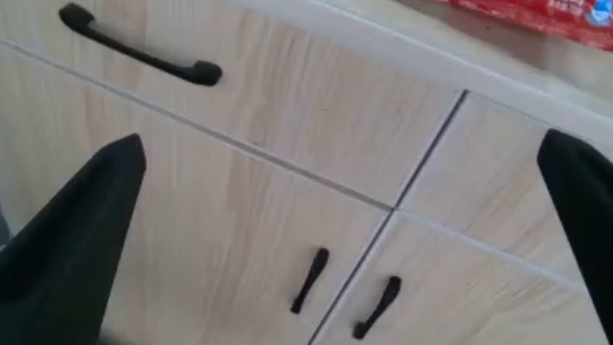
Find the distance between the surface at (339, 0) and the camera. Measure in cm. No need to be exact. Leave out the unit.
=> 32
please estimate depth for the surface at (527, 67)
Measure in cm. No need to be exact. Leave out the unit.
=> 32
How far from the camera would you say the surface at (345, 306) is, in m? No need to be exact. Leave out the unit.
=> 0.60
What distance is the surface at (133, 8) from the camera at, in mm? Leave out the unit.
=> 354
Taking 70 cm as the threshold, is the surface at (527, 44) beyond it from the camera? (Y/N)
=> N
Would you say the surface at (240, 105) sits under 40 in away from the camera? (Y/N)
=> Y
